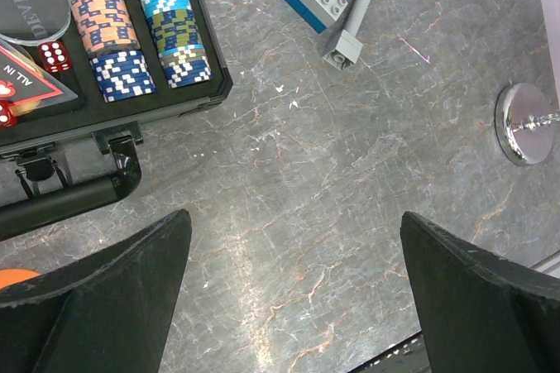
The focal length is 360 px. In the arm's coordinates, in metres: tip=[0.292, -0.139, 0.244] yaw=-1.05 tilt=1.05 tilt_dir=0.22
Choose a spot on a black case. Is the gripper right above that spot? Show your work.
Black case: pixel (80, 118)
Going straight down, the gripper lands at: (192, 216)
Offset right in the picture ≈ -0.095 m
Offset up in the picture ≈ 0.075 m
Picture right, in the arm's axes = (cos(yaw), sin(yaw)) = (cos(-1.05), sin(-1.05)) = (0.498, -0.867)
Picture up, in the arm's axes = (-sin(yaw), cos(yaw)) = (0.867, 0.498)
Move = offset right × picture right + offset up × picture up = -0.095 × (0.498, -0.867) + 0.075 × (0.867, 0.498) = (0.018, 0.120) m
Target = tip + move = (0.292, -0.139) + (0.018, 0.120) = (0.310, -0.019) m
Length of the move = √(0.018² + 0.120²) = 0.121 m
Lined up (within 0.02 m)? 0.121 ≥ 0.02, so no
